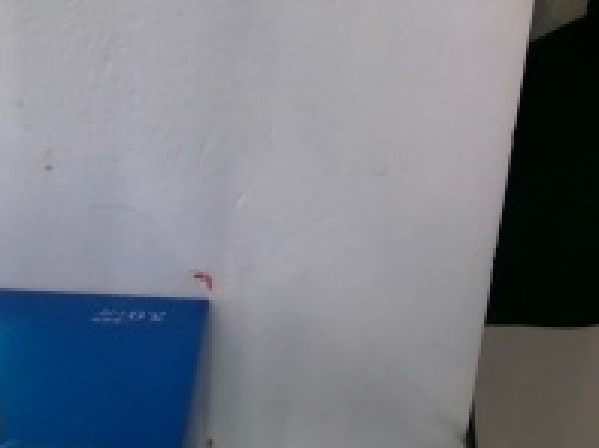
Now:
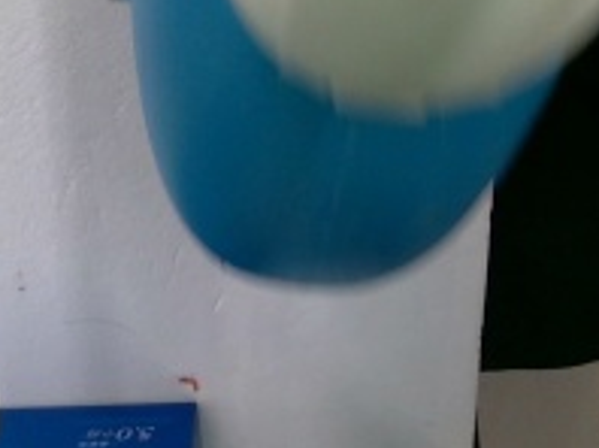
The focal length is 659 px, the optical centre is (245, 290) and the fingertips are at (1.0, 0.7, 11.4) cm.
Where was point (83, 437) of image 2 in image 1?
[96, 314]
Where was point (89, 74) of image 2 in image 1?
out of view
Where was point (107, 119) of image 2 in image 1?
[150, 2]
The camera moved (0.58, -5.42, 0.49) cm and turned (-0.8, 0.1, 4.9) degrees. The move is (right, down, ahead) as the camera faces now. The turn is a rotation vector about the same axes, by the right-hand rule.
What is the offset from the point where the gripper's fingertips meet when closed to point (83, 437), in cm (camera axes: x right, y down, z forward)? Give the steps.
Same point in image 1: (96, 314)
Lens distortion: small
Without the rotation = (96, 314) rotated by (0.8, -0.1, -4.9) degrees = (97, 317)
Disparity in y = 317 - 437 = -120 px
Pixels from centre = 317 - 290 = 27 px
Depth = (focal length * move down - pixels from centre * move ahead) / disparity = (659 * (-5.42) - 27 * 0.49) / (-120) = (-3571.78 - 13.23) / (-120) = -3585.01 / (-120) = 29.9 cm
Right of the camera = (x - centre x) * depth / focal length = (83 - 245) * 29.9 / 659 = -7.4 cm
Down from the camera = (y - centre y) * depth / focal length = (437 - 290) * 29.9 / 659 = 6.7 cm
Offset = (right, down, depth) - fingertips = (-7.4, 6.7, 29.9) - (1.0, 0.7, 11.4) = (-8.4, 6.0, 18.5) cm
Between the fingers? no
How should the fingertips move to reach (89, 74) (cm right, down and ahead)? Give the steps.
Same point in image 1: out of view, so can't triangulate
Depth ~ 28.0 cm
Right of the camera = (x - centre x) * depth / focal length = (89 - 245) * 28.0 / 659 = -6.6 cm
Down from the camera = (y - centre y) * depth / focal length = (74 - 290) * 28.0 / 659 = -9.2 cm
Offset = (right, down, depth) - fingertips = (-6.6, -9.2, 28.0) - (1.0, 0.7, 11.4) = (-7.6, -9.9, 16.6) cm
Between the fingers? no
